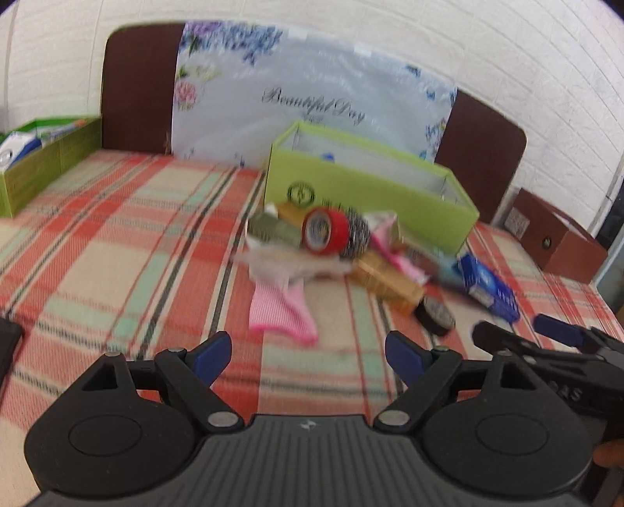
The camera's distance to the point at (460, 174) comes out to 50.7 cm.
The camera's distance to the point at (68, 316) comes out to 18.2 cm.
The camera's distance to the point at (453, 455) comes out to 4.3 cm.
